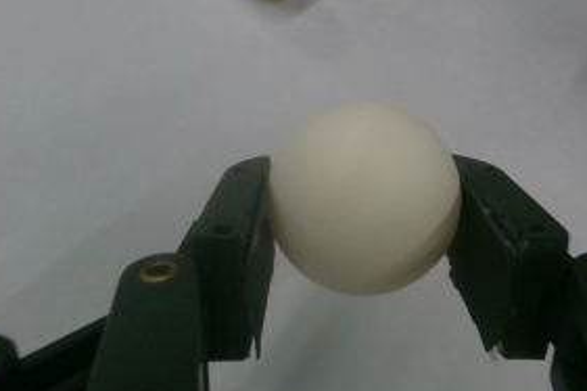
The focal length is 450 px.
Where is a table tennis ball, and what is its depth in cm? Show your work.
Position in the image: (362, 174)
Opposite edges: (365, 103), (365, 293)
Span in pixels = 293 − 103 = 190 px
Real span ≈ 3.2 cm
Distance from the camera = focal length × real span / span in pixels = 450 × 3.2 / 190 = 7.6 cm
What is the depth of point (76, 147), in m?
0.171
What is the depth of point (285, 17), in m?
0.236
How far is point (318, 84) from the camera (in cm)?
21.3
